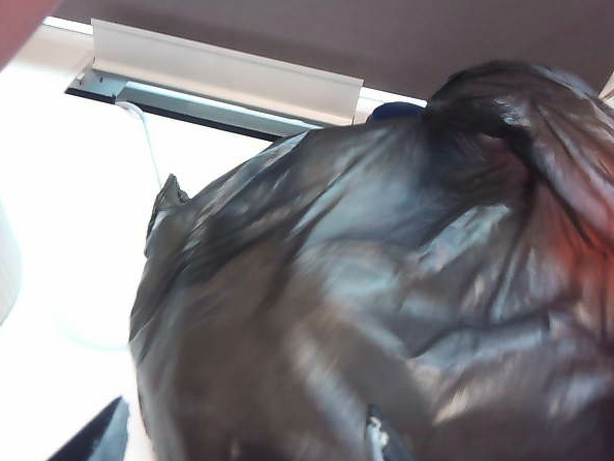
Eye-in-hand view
Is the black garbage bag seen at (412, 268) less than 11 inches from where the fingers end?
(a) No
(b) Yes
b
